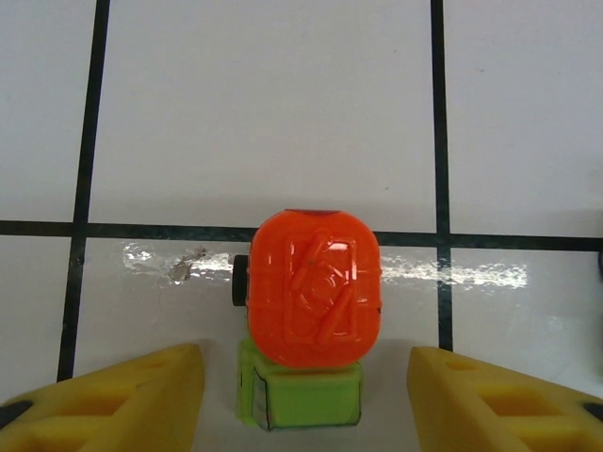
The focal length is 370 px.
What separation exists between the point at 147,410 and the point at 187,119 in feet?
0.246

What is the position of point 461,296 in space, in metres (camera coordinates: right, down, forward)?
(0.044, 0.019, 0.102)

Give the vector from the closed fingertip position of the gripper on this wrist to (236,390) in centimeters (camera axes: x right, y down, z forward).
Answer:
(-1.8, 0.8, 0.2)

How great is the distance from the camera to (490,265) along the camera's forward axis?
103mm

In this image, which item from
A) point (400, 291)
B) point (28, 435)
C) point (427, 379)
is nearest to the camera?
point (28, 435)

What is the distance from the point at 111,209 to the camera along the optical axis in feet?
0.331

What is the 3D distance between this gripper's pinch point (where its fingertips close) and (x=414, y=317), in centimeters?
3.2

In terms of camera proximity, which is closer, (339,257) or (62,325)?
(339,257)

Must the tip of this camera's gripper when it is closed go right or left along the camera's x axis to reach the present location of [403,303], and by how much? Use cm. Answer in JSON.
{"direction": "right", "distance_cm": 2.7}

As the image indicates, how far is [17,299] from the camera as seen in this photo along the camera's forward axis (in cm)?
9.7

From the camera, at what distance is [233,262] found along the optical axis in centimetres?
10.0

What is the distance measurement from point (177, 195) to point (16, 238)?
0.145 feet

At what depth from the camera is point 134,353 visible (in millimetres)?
96

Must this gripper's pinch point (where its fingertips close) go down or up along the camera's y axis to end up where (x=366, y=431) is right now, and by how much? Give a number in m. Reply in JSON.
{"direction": "down", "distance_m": 0.019}

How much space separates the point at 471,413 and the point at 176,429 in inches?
2.24

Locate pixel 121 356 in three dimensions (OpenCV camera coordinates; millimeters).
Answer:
(-46, 33, 96)

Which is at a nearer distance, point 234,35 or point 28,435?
point 28,435

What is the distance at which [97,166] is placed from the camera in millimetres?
102

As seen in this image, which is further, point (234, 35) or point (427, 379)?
point (234, 35)

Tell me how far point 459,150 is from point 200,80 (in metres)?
0.077

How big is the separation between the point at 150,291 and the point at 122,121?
48 millimetres

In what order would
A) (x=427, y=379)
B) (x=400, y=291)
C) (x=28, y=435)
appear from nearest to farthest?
(x=28, y=435) < (x=427, y=379) < (x=400, y=291)

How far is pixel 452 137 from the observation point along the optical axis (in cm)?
10.7

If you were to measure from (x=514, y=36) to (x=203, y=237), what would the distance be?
11.1 cm

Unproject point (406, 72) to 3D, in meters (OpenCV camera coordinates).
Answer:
(0.031, -0.046, 0.109)

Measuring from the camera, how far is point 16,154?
10.2 centimetres

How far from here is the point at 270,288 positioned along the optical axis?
0.232 ft
